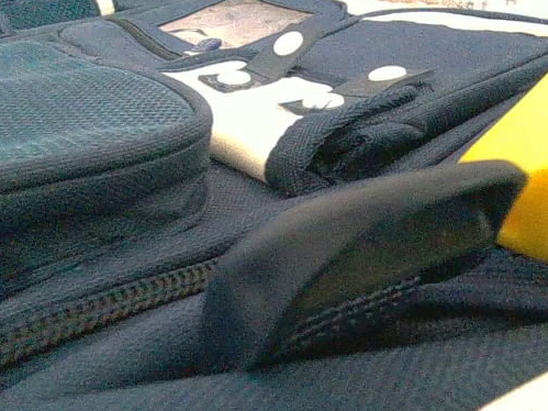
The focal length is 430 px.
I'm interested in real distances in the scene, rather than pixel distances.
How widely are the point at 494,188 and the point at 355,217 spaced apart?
17 millimetres

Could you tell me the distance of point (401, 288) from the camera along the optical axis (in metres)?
0.053

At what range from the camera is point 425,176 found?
4.7cm

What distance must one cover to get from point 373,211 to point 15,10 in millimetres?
345

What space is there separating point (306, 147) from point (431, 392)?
0.247 feet

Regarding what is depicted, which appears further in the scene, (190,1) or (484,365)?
(190,1)

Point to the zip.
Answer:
(76, 317)

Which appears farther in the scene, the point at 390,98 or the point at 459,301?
the point at 390,98

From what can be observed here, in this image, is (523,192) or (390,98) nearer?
(523,192)

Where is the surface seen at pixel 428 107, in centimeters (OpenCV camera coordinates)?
(4.7, -3.0, 12.9)

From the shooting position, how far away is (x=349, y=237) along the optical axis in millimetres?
45

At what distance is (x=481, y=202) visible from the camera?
1.97 inches

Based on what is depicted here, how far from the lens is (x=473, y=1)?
554mm

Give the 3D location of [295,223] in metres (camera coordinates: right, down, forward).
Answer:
(0.002, 0.002, 0.046)

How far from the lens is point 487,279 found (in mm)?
56

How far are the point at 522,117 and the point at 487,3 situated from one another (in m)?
0.594

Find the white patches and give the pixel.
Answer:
(246,119)

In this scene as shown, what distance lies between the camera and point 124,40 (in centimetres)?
25.4

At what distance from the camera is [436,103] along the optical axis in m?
0.131
